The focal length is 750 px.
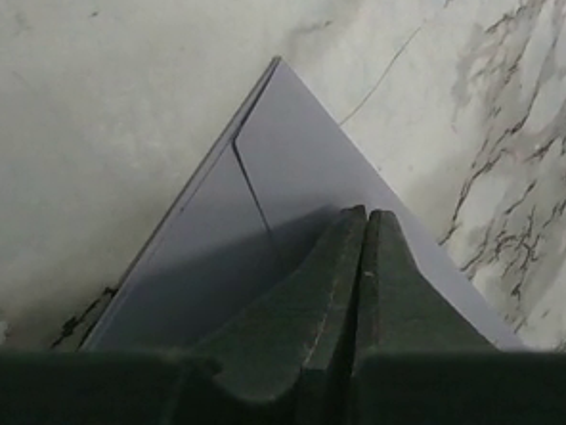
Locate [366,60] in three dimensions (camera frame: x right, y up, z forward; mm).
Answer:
(17, 31, 149)

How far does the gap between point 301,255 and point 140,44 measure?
5.2 cm

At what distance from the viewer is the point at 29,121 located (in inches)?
4.25

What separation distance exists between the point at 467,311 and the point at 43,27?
127 millimetres

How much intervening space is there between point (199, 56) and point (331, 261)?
0.040m

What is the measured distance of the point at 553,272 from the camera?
223 mm

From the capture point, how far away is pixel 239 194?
0.134 meters

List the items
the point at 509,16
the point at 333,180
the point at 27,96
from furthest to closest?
the point at 509,16
the point at 333,180
the point at 27,96

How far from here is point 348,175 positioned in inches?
5.99

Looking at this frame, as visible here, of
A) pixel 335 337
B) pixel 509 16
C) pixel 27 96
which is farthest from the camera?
pixel 509 16

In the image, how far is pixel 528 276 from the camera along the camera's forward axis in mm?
212

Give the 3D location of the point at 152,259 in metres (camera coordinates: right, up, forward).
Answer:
(-0.020, -0.007, 0.126)

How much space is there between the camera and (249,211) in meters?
0.136

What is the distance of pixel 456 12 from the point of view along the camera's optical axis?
0.166 m

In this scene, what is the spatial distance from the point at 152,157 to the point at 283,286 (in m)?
0.033

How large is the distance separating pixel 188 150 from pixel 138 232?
0.60 inches

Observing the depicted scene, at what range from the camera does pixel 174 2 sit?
0.388 feet

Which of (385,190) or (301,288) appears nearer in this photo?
(301,288)

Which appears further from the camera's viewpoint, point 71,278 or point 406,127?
point 406,127

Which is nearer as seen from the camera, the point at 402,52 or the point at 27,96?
the point at 27,96

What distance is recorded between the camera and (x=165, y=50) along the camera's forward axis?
119mm

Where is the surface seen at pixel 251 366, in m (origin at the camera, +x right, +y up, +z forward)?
(-0.003, -0.015, 0.078)
